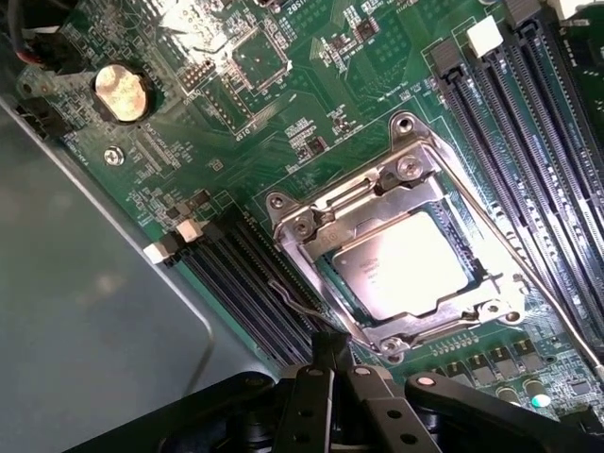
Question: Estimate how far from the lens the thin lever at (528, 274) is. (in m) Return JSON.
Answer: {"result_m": 0.143}

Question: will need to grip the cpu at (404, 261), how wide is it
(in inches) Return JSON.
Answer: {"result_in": 1.7}

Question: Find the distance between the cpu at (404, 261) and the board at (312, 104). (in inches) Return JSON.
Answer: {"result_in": 2.7}

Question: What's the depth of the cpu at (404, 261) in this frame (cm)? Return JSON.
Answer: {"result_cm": 14.4}

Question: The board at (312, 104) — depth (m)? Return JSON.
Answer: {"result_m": 0.130}

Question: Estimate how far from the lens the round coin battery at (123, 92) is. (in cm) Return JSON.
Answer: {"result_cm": 13.4}

